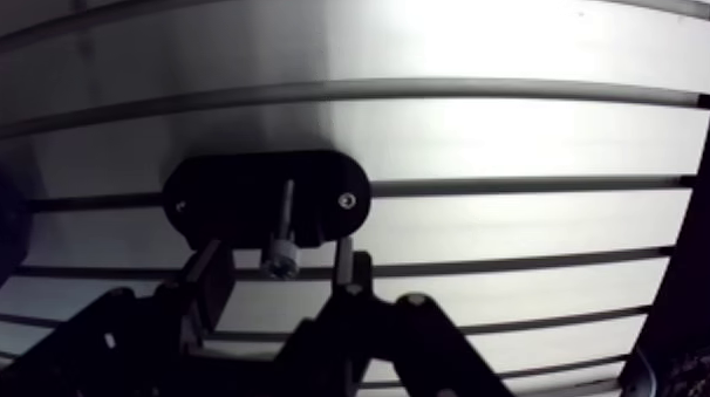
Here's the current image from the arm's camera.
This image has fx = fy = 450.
[request] Distance, the surface at (x=199, y=11) to the surface at (x=171, y=210)? [metres]
[reply] About 0.097 m
[request] How long would a straight line from the surface at (x=220, y=11) to the surface at (x=553, y=233) be? [metres]
[reply] About 0.201 m
[request] Tell me the distance from the viewpoint to the surface at (x=171, y=210). [metres]
[reply] About 0.211 m
[request] Which is nearer in depth, the surface at (x=48, y=239) or the surface at (x=220, y=11)?
[reply] The surface at (x=220, y=11)
